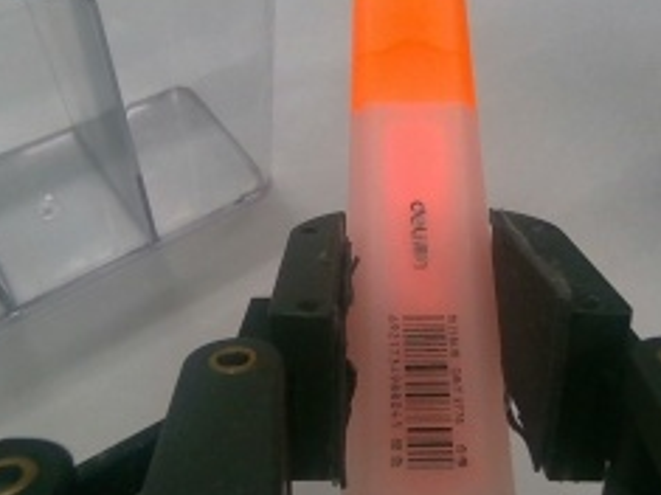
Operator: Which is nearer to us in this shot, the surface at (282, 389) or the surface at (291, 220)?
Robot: surface at (282, 389)
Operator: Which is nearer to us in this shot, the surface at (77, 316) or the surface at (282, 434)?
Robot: surface at (282, 434)
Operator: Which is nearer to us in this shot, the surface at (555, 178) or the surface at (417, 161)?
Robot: surface at (417, 161)
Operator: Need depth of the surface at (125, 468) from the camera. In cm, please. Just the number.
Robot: 6.9
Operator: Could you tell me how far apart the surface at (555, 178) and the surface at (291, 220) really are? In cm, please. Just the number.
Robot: 9.4
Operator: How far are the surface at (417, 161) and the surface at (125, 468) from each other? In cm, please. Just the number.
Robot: 5.7
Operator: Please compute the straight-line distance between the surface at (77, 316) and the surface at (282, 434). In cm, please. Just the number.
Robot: 12.2
